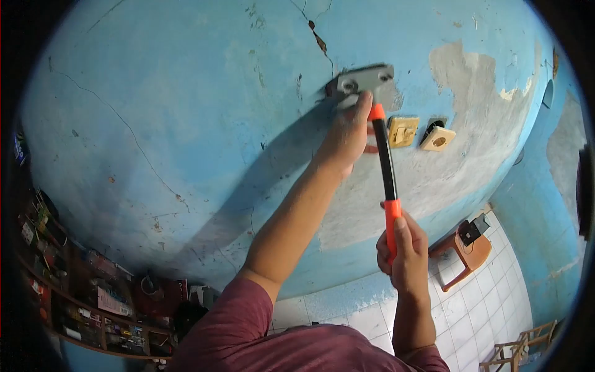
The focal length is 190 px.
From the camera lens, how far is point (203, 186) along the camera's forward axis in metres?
0.35

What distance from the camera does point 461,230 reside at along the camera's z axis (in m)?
1.22

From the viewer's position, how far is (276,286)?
32.0cm

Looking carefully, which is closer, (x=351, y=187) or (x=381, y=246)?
(x=381, y=246)

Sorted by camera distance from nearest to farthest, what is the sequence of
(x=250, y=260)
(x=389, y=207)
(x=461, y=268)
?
(x=389, y=207)
(x=250, y=260)
(x=461, y=268)

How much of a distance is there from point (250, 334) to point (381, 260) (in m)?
0.23

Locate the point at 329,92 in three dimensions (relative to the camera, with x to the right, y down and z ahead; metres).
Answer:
(0.044, -0.156, 0.269)

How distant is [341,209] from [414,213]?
41.6 centimetres

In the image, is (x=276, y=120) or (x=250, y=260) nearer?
(x=276, y=120)

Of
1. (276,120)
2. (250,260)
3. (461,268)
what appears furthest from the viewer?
(461,268)

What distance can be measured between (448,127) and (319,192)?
0.41 metres

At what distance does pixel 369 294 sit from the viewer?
1.37 m

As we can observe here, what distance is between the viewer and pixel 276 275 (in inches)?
12.23

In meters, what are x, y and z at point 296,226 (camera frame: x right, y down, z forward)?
(-0.007, 0.051, 0.284)

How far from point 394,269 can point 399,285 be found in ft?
0.10

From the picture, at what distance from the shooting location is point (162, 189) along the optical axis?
0.32 meters

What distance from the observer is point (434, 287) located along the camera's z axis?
1.31m

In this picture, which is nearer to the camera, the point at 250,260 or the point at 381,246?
the point at 381,246

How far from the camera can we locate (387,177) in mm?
248

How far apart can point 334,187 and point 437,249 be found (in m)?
1.82

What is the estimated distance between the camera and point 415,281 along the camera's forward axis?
0.694 feet

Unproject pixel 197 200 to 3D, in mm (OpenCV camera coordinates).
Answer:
(-225, 18, 373)

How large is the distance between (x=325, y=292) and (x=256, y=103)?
60.61 inches
